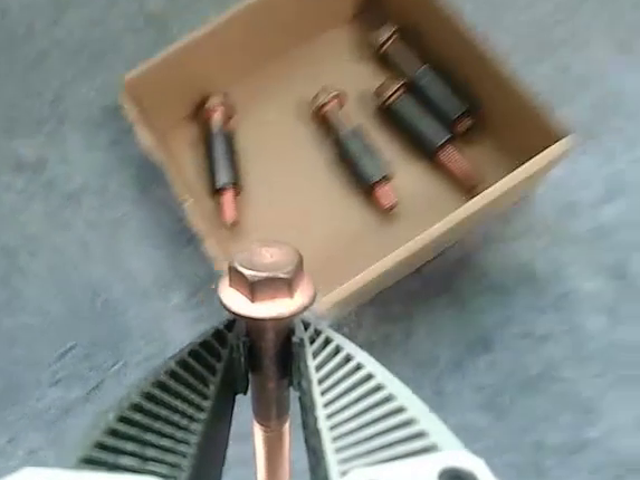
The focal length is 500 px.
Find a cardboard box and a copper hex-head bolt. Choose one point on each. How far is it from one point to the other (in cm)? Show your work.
Cardboard box: at (292, 40), depth ~ 28.2 cm
Copper hex-head bolt: at (359, 154), depth ~ 26.2 cm
Gap in the image plane ~ 7.5 cm
Depth gap = 28.2 - 26.2 = 2.0 cm
Straight-line distance = sqrt(gap in the image plane**2 + depth gap**2) = sqrt(7.5**2 + 2.0**2) = 7.8 cm
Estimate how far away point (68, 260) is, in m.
0.287
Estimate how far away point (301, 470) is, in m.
0.239
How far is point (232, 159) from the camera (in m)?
0.272
